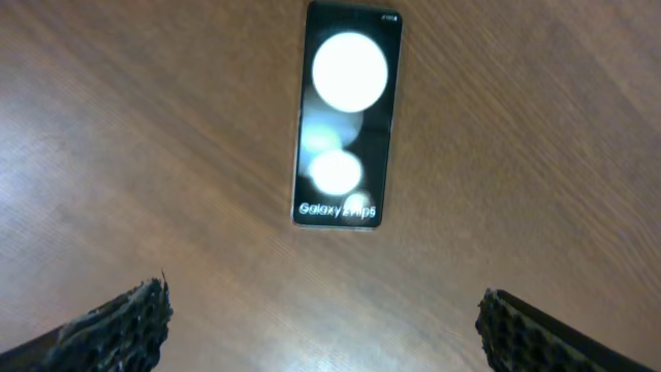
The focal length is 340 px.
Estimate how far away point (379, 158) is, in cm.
26.2
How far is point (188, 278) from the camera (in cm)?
26.0
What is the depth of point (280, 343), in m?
0.28
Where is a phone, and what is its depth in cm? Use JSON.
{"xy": [352, 31], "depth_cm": 24.7}
